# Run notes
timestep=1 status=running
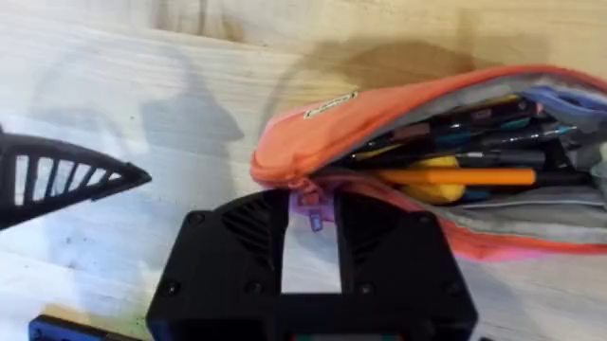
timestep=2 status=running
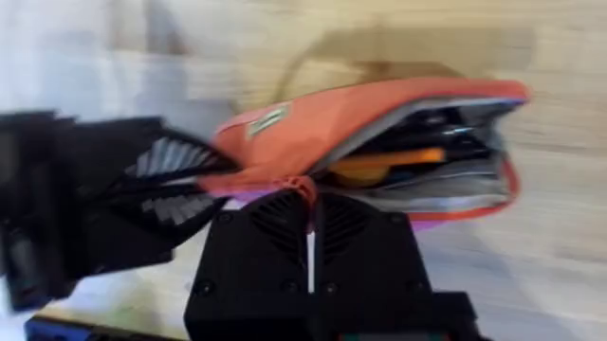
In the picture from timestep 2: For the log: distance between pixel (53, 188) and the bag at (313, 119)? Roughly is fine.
roughly 14 centimeters

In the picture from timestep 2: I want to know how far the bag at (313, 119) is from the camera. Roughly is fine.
roughly 22 centimeters

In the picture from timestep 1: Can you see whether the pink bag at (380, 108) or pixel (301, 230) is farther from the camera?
pixel (301, 230)

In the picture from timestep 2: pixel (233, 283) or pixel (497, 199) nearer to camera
pixel (233, 283)

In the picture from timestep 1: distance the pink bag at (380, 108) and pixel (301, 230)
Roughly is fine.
roughly 14 centimeters

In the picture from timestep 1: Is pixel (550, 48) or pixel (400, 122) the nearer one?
pixel (400, 122)

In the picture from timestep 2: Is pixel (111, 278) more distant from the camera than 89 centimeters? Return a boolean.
false

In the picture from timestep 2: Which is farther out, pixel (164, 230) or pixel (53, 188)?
pixel (164, 230)

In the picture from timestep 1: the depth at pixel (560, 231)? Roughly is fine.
roughly 20 centimeters

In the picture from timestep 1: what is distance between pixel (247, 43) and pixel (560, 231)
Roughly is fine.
roughly 24 centimeters

